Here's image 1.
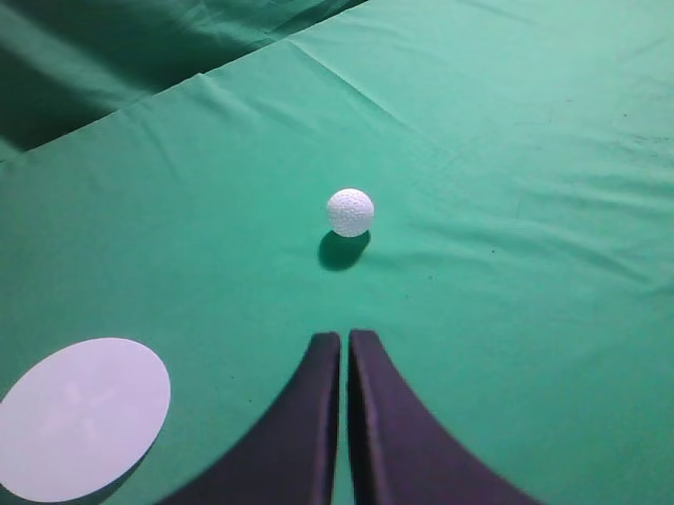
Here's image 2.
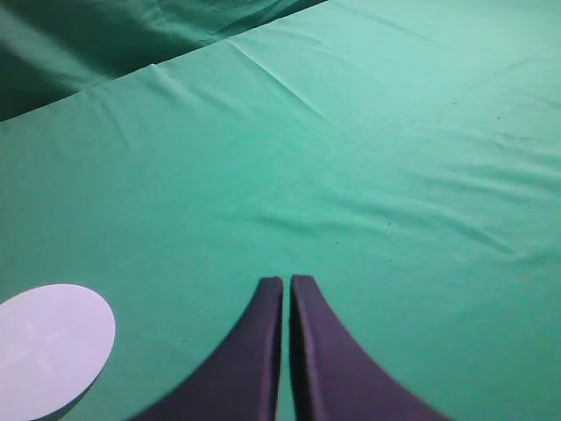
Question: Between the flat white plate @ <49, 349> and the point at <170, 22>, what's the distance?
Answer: About 44.7 cm.

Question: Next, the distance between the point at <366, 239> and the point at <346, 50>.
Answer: About 30.8 cm.

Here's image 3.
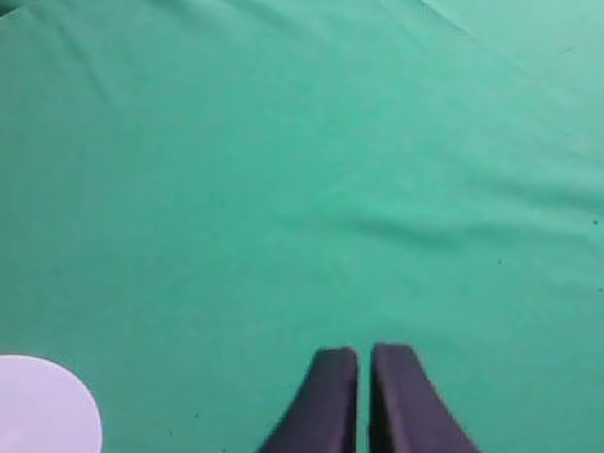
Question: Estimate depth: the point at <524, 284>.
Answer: About 35.0 cm.

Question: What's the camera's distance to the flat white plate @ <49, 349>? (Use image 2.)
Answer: About 32.1 cm.

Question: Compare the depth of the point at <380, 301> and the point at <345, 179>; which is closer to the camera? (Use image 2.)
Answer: The point at <380, 301>.

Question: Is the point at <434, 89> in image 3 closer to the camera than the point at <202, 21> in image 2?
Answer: Yes.

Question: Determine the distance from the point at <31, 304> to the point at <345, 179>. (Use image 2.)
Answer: About 29.1 cm.

